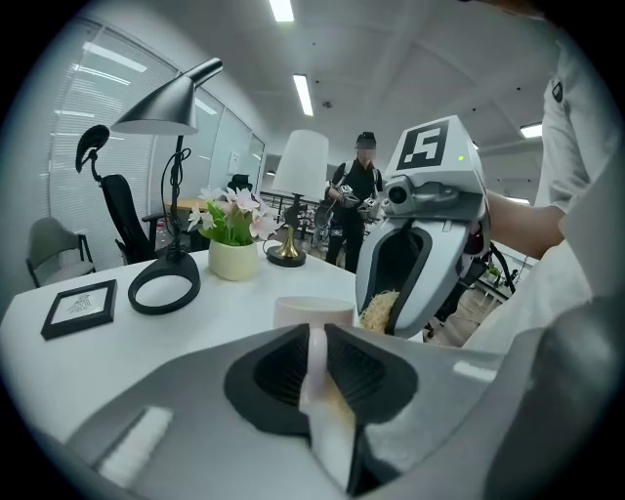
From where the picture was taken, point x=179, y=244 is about 284mm away.
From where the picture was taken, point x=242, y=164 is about 2691mm away.
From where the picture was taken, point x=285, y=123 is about 2979mm away.
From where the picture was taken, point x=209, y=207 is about 267mm away.
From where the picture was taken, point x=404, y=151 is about 117mm away.
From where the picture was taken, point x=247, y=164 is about 2869mm away.
